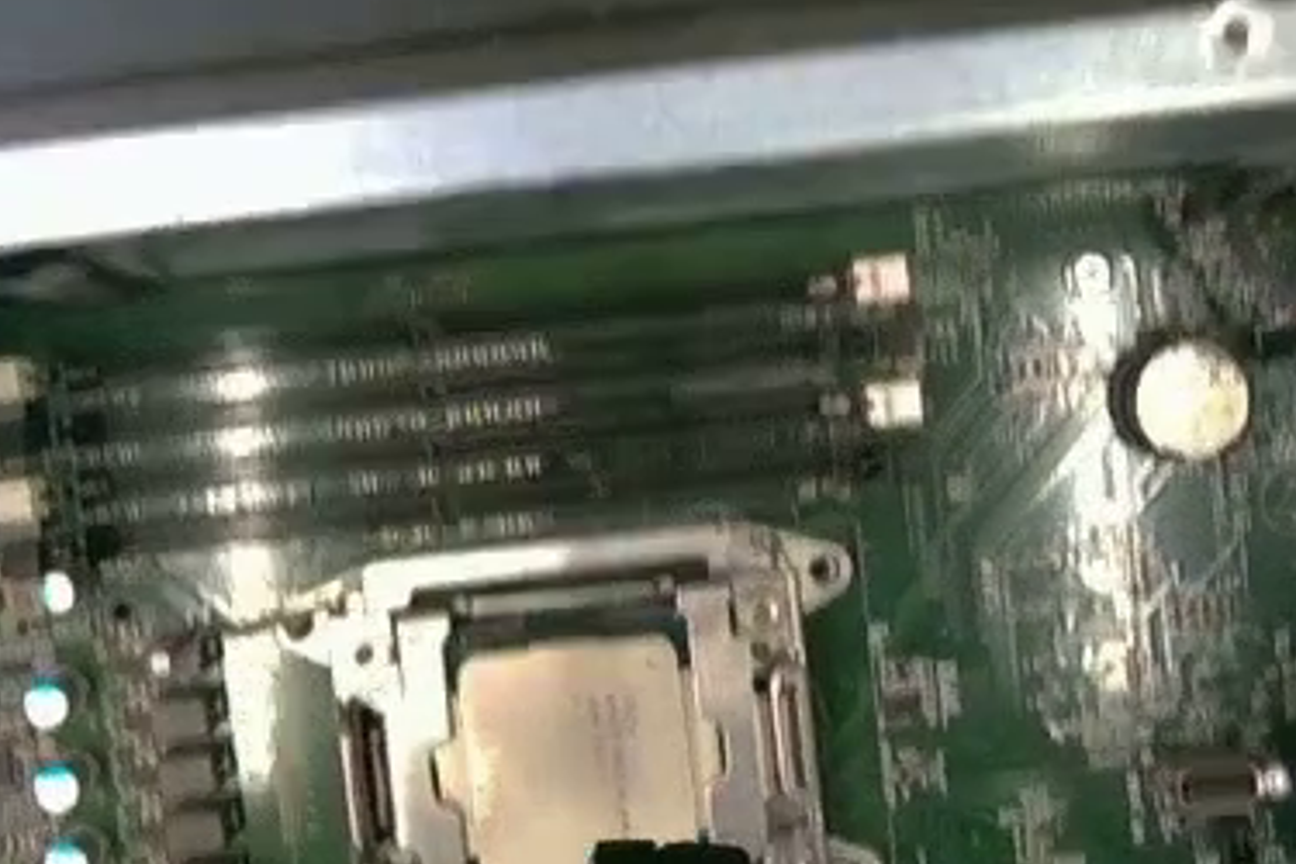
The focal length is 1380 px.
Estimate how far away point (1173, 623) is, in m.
0.247
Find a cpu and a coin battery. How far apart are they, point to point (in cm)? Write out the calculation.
Cpu: at (578, 744), depth ≈ 24.1 cm
Coin battery: at (1173, 399), depth ≈ 24.1 cm
Difference across the image ≈ 12.1 cm
Depth difference = 24.1 − 24.1 = 0.0 cm
Straight-line distance = √(difference across the image² + depth difference²) = √(12.1² + 0.0²) = 12.1 cm
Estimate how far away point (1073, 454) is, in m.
0.247
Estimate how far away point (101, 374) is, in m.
0.247
